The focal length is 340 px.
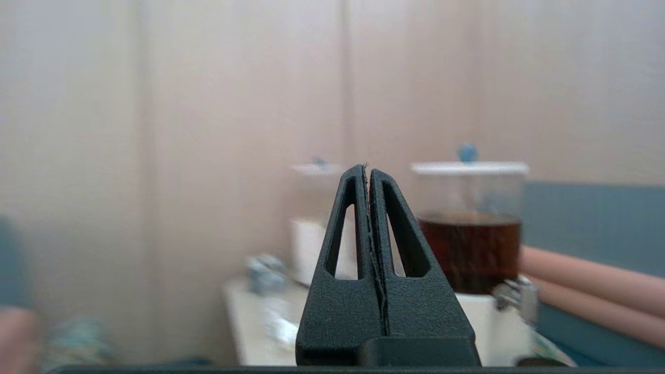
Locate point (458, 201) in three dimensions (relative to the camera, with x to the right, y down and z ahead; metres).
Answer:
(0.216, 0.017, 0.578)

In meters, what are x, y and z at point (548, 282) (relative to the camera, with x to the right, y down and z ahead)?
(0.910, 0.383, 1.411)

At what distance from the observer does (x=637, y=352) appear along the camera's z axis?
1.167 meters

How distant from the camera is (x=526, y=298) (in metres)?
0.507

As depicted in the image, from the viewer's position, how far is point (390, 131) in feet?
5.182

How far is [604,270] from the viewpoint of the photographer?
48.37 inches

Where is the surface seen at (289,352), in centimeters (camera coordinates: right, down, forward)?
(-10.4, 39.0, 81.4)

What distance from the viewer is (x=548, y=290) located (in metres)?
1.406

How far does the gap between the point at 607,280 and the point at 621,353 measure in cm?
26.8

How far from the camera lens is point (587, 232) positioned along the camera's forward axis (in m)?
1.327

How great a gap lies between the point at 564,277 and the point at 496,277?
3.441 ft

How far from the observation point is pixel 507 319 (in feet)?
1.712

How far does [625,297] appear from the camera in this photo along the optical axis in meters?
1.160

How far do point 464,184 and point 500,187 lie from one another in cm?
5.9

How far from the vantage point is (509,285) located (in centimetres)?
54.2

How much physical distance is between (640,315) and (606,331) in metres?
0.159

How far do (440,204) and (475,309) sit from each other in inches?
7.09

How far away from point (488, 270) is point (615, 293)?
1008mm
